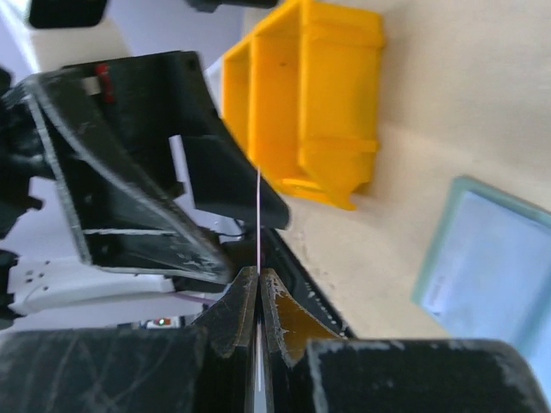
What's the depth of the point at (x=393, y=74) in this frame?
12.4 inches.
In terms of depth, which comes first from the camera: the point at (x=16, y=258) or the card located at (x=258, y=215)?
The card located at (x=258, y=215).
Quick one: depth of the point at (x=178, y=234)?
6.9 inches.
